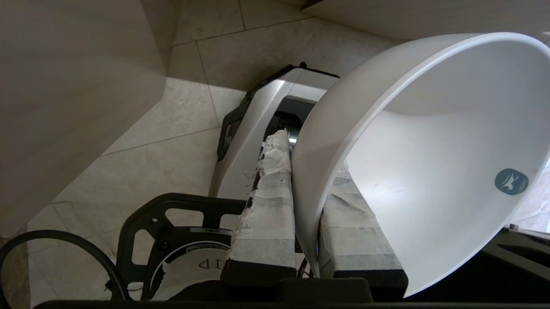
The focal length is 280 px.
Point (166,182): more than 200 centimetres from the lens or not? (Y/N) N
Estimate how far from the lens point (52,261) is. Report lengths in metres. 1.220 metres
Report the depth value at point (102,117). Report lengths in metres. 0.435 metres
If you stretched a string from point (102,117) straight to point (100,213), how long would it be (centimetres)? 92.4 centimetres
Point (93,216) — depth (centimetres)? 117.7 centimetres
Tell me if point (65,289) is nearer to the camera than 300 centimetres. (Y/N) Y
